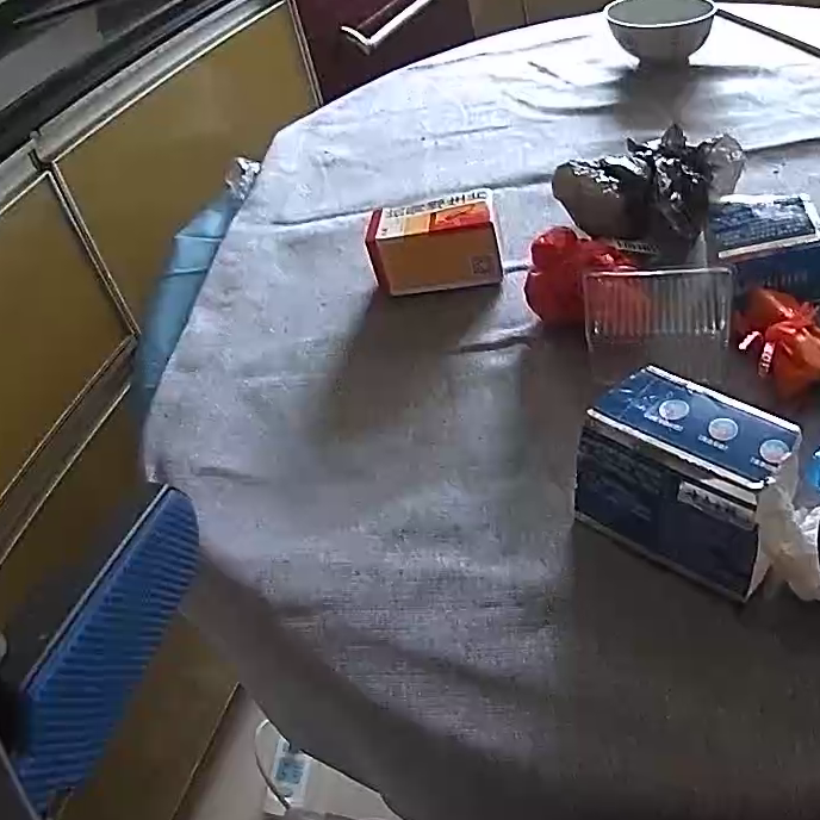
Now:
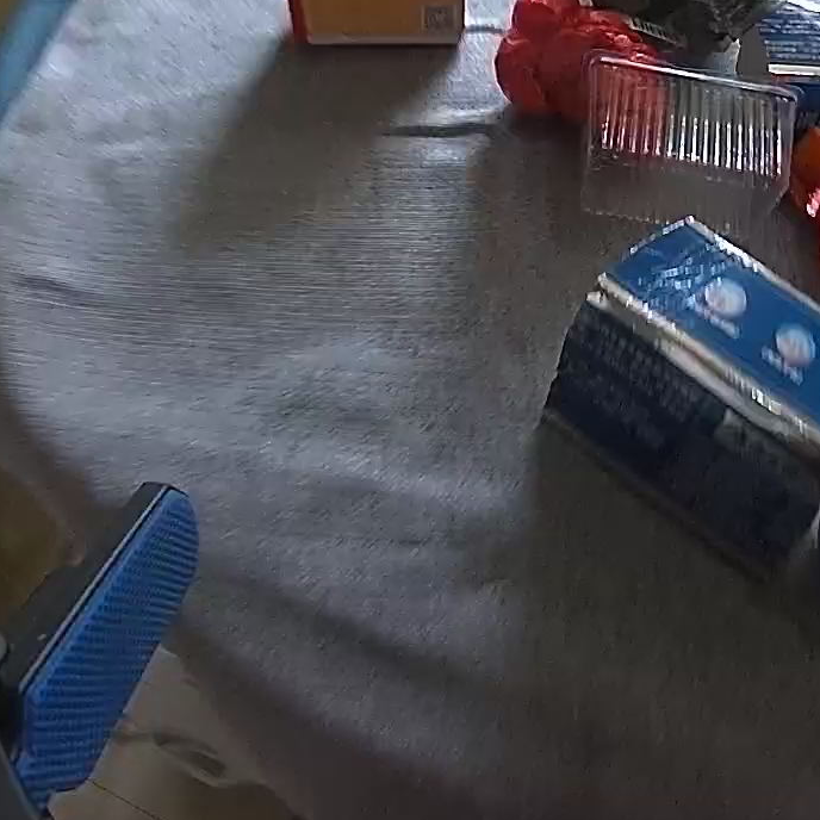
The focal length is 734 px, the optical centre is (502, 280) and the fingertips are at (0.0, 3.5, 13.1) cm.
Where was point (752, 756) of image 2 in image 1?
[748, 730]
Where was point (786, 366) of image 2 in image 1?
[716, 443]
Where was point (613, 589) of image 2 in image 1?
[631, 623]
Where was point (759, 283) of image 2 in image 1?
[699, 396]
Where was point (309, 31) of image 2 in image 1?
[391, 286]
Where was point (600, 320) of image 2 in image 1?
[594, 438]
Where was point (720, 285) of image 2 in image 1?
[670, 402]
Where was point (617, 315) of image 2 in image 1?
[603, 432]
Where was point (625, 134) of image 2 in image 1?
[613, 323]
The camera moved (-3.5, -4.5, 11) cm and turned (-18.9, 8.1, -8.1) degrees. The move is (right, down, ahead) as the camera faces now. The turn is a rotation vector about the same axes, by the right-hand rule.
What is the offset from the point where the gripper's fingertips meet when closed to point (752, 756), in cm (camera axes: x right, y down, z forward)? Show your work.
Match in image 1: (748, 730)
Lens distortion: large, but it mostly cancels out here
Corrected for the turn = (748, 730) rotated by (18.9, -8.1, 8.1) degrees = (573, 455)
Disparity in y = 455 − 756 = -301 px
Pixels from centre = 455 − 280 = 175 px
Depth = (focal length × move down − pixels from centre × move ahead) ÷ disparity = (734 × (-4.5) − 175 × 11) ÷ (-301) = (-3303 − 1925) ÷ (-301) = -5228 ÷ (-301) = 17.4 cm
Right of the camera ≈ 7.3 cm
Down from the camera ≈ 14.1 cm
Offset = (right, down, depth) − fingertips = (7.3, 14.1, 17.4) − (0.0, 3.5, 13.1) = (7.3, 10.6, 4.3) cm
Between the fingers? no
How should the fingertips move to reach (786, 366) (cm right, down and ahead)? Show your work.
Match in image 1: (716, 443)
Lens distortion: large, but it mostly cancels out here
Corrected for the turn = (716, 443) rotated by (18.9, -8.1, 8.1) degrees = (596, 217)
Disparity in x = 596 − 786 = -190 px
Pixels from centre = 596 − 502 = 94 px
Depth = (focal length × move right − pixels from centre × move ahead) ÷ disparity = (734 × (-3.5) − 94 × 11) ÷ (-190) = (-2569 − 1034) ÷ (-190) = -3603 ÷ (-190) = 19.0 cm
Right of the camera ≈ 7.7 cm
Down from the camera ≈ 2.4 cm
Offset = (right, down, depth) − fingertips = (7.7, 2.4, 19.0) − (0.0, 3.5, 13.1) = (7.7, -1.1, 5.9) cm
Between the fingers? no
